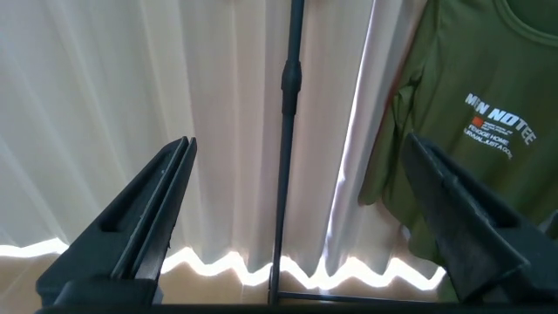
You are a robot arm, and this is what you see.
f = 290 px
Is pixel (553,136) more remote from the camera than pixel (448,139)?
nope
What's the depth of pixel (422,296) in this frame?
94.0 cm
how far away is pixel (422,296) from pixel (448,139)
65.8 cm
